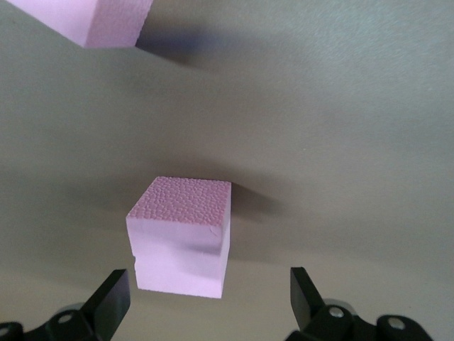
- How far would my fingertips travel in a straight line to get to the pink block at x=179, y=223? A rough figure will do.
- It's 3 cm.
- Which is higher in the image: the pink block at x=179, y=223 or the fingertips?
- In the image, the pink block at x=179, y=223 appears higher than the fingertips.
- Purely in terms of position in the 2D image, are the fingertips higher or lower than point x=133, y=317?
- In the 2D image, the fingertips appear higher than point x=133, y=317.
